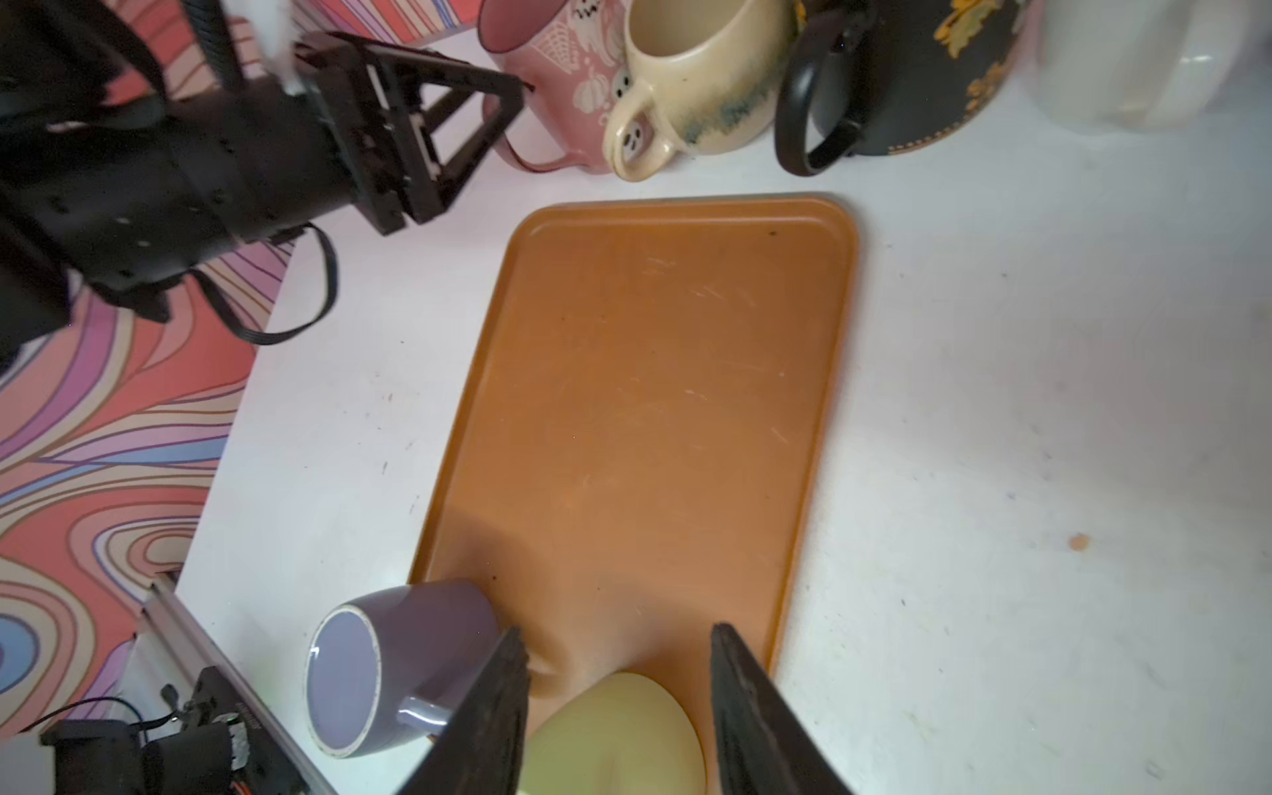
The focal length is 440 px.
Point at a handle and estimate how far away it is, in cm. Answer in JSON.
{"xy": [642, 167], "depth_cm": 29.8}
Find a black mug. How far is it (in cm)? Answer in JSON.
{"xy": [894, 67], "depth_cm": 20.8}
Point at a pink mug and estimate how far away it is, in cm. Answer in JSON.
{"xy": [554, 42], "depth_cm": 25.8}
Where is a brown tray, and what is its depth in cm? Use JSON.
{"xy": [625, 481], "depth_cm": 29.1}
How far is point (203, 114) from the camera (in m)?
0.188
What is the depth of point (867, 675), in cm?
21.2
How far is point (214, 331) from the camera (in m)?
0.593
